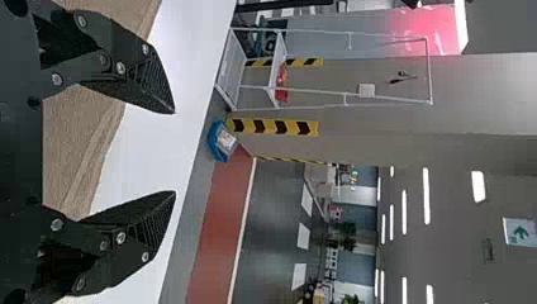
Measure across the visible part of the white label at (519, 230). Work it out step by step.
Real span ≈ 22.6 cm
Edges: (519, 218), (519, 245)
Apparent span = 245 − 218 = 27 px
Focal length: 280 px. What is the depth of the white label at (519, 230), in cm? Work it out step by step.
Distance from the camera = focal length × real span / apparent span = 280 × 22.6 / 27 = 234.4 cm
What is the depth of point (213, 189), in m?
2.284
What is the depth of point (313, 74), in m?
2.369
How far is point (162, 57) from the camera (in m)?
0.405
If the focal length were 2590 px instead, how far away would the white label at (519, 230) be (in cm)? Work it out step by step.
Distance from the camera = focal length × real span / apparent span = 2590 × 22.6 / 27 = 2167.9 cm
